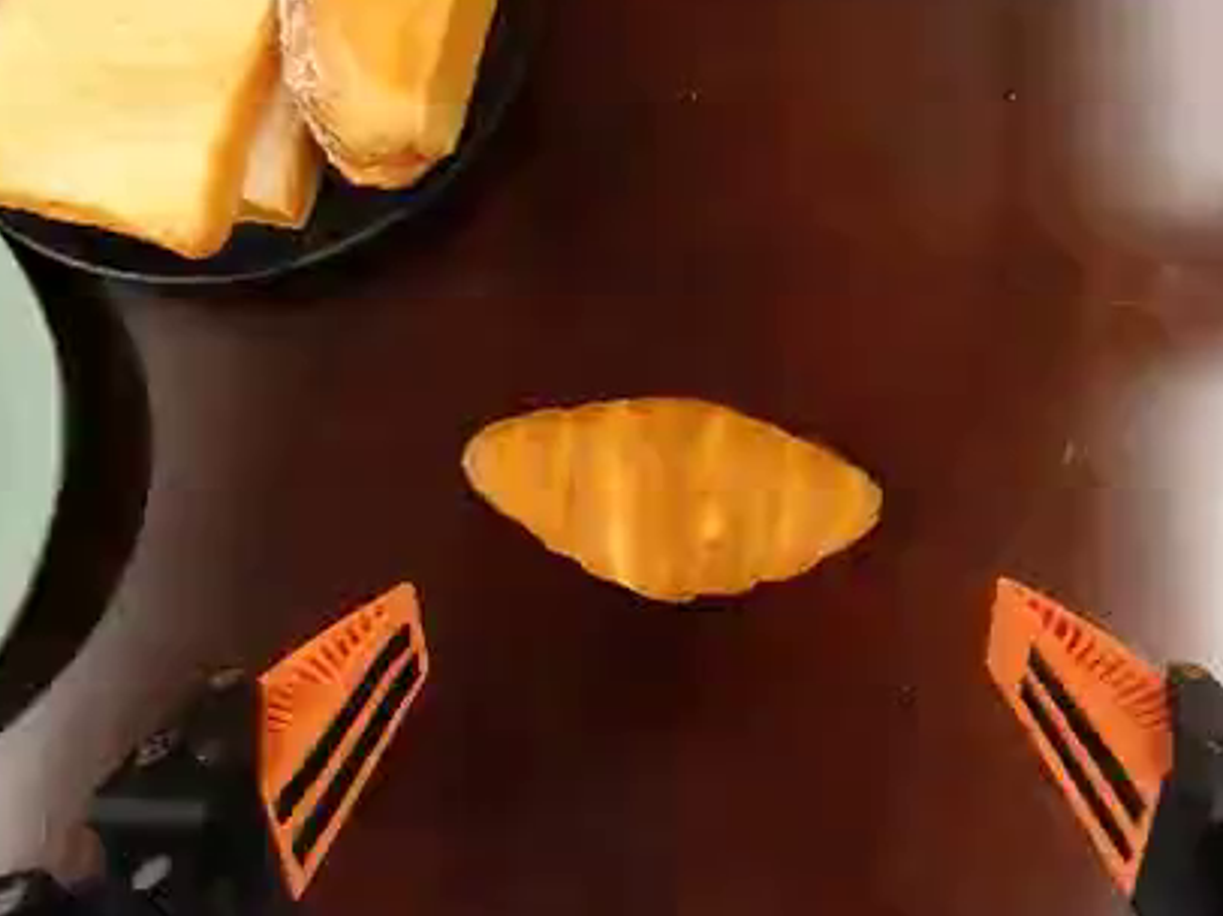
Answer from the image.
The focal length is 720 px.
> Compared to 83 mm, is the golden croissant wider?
No
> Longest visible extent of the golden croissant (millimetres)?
119 mm
